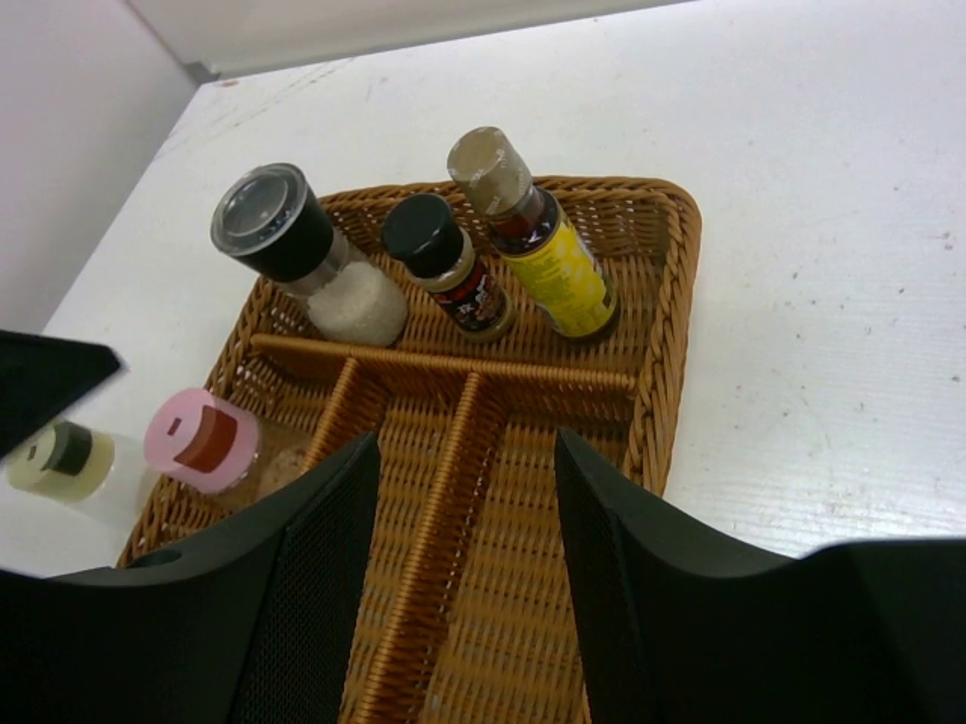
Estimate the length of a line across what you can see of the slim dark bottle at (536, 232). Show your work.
Physical size ≈ 3.5 cm
Edge pixels: (503, 256), (564, 214)
Apparent size = √((564 - 503)² + (256 - 214)²) = 74 px
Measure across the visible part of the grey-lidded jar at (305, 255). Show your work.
Physical size ≈ 13.6 cm
Edge pixels: (234, 184), (391, 341)
Apparent size = √((391 - 234)² + (341 - 184)²) = 222 px
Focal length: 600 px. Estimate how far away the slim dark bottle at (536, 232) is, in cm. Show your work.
Distance = focal length × physical size / apparent size = 600 × 3.5 / 74 = 28.4 cm
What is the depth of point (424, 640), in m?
0.296
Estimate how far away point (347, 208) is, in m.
0.426
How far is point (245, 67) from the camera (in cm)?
74.1
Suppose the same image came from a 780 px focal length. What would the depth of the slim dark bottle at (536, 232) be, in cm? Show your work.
Distance = focal length × physical size / apparent size = 780 × 3.5 / 74 = 36.9 cm
